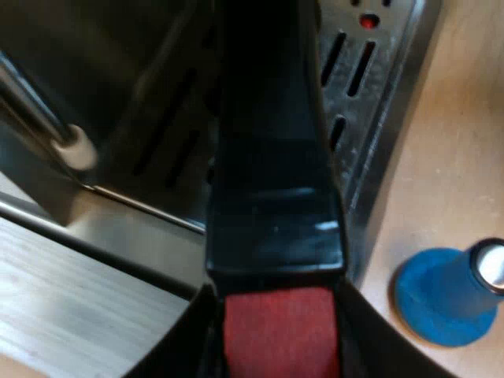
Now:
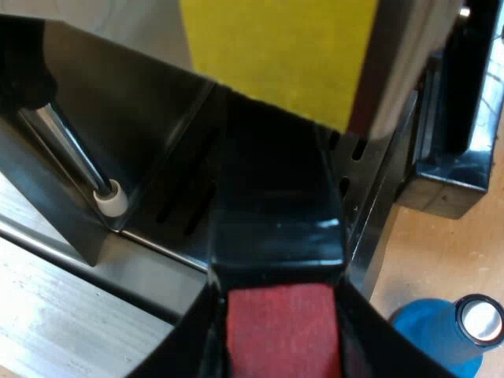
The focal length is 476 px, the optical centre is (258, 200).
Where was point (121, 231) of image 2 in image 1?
[94, 187]
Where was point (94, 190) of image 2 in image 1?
[54, 138]
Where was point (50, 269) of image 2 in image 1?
[13, 230]
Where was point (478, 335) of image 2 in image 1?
[495, 282]
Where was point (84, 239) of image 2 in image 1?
[50, 196]
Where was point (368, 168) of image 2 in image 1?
[367, 107]
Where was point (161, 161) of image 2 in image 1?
[134, 108]
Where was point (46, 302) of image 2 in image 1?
[14, 268]
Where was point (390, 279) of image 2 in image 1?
[393, 229]
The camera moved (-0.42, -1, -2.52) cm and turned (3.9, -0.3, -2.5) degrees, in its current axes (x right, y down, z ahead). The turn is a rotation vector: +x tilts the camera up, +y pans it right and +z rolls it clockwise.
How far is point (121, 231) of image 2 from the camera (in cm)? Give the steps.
In image 1: (94, 187)
Lens distortion: small
Corrected for the turn = (94, 187) rotated by (-3.9, 0.3, 2.5) degrees = (97, 212)
Disparity in x = 97 − 121 = -24 px
Pixels from centre = 97 − 258 = -161 px
Depth = (focal length × move right − pixels from centre × move ahead) / disparity = (476 × (-0.42) − (-161) × (-2.52)) / (-24) = (-199.92 − 405.72) / (-24) = -605.64 / (-24) = 25.2 cm
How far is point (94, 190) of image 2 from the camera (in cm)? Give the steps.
In image 1: (54, 138)
Lens distortion: small
Corrected for the turn = (54, 138) rotated by (-3.9, 0.3, 2.5) degrees = (61, 162)
Disparity in x = 61 − 94 = -33 px
Pixels from centre = 61 − 258 = -197 px
Depth = (focal length × move right − pixels from centre × move ahead) / disparity = (476 × (-0.42) − (-197) × (-2.52)) / (-33) = (-199.92 − 496.44) / (-33) = -696.36 / (-33) = 21.1 cm
